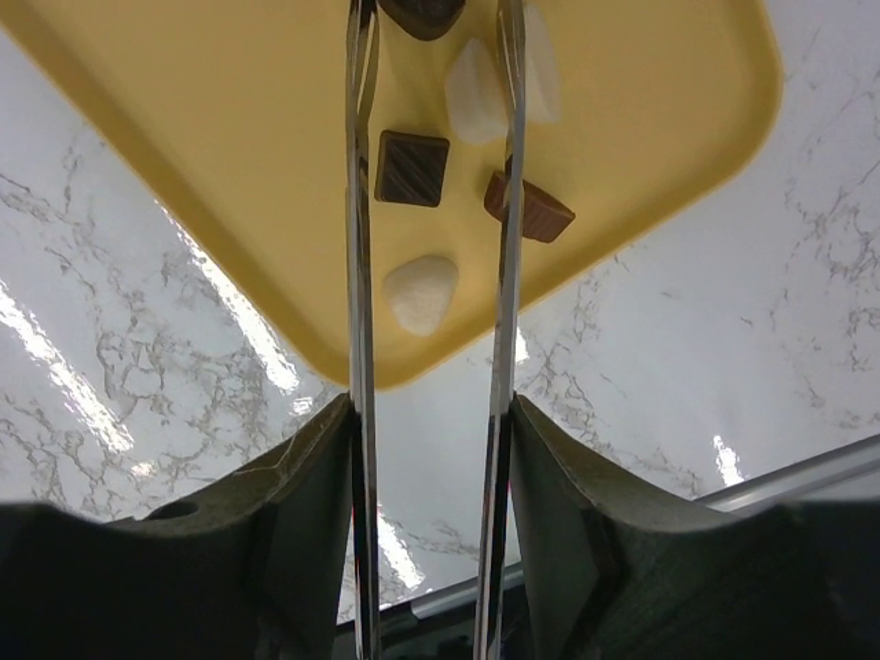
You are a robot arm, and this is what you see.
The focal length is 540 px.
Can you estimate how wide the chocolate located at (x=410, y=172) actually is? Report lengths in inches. 1.0 inches
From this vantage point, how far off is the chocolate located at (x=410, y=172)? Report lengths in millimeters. 201 millimeters
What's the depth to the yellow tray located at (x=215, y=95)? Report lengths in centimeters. 19.6 centimeters
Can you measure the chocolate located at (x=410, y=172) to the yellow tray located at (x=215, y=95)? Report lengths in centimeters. 7.7 centimeters
